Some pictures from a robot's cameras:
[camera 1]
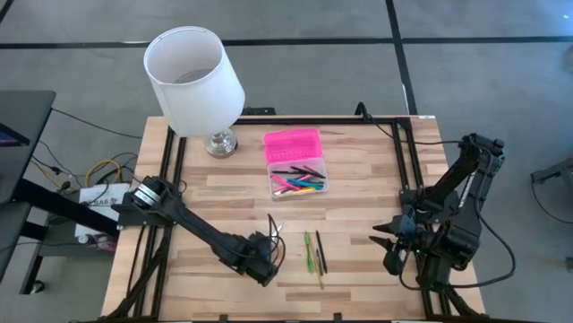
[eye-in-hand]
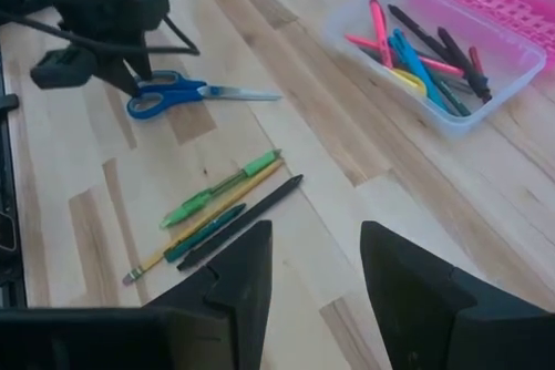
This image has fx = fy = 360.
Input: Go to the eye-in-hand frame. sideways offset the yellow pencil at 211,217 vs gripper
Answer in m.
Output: That's 0.082 m to the left.
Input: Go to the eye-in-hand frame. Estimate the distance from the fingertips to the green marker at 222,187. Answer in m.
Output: 0.268 m away.
